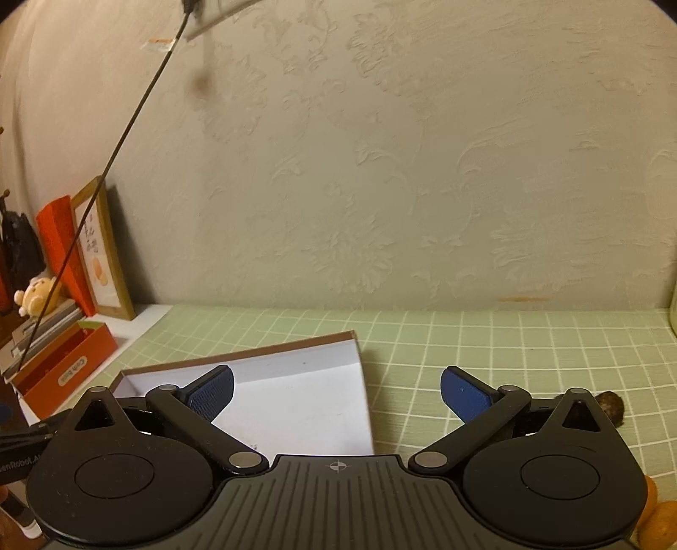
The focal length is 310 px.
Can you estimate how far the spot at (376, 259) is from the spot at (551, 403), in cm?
approx. 36.4 centimetres
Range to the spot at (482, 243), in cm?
approx. 36.5 centimetres
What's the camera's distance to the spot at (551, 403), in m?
approx. 0.077 metres
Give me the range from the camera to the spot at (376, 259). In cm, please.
approx. 43.3 centimetres
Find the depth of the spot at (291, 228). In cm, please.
approx. 45.8 centimetres
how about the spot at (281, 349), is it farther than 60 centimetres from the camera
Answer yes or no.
no
